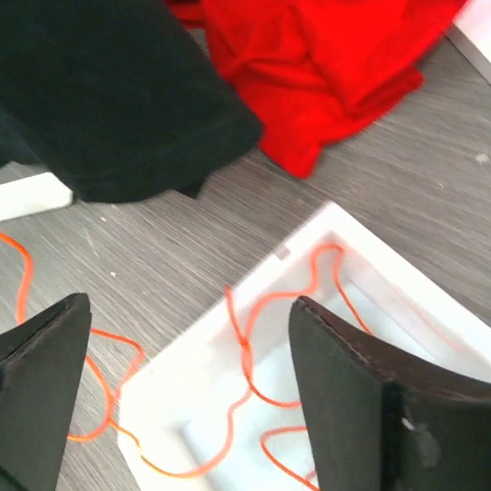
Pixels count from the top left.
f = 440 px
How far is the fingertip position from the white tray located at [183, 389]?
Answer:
From the end effector fingertips to the white tray it is 9.5 cm.
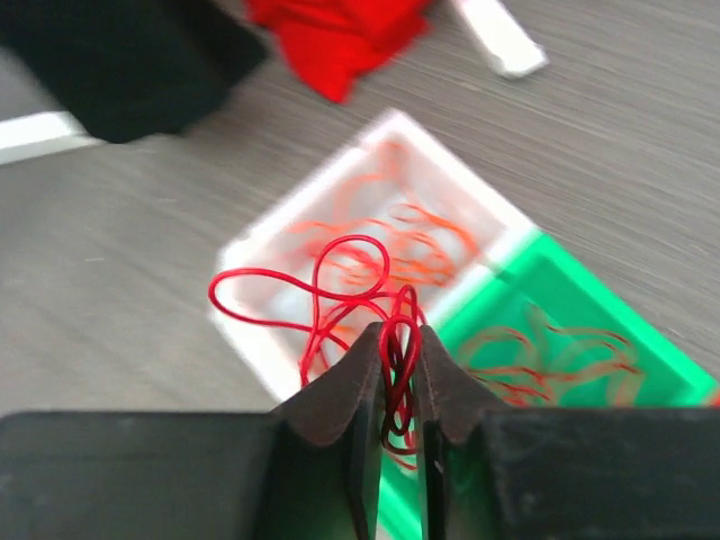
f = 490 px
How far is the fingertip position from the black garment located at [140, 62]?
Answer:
From the end effector fingertips to the black garment it is 21.9 cm.
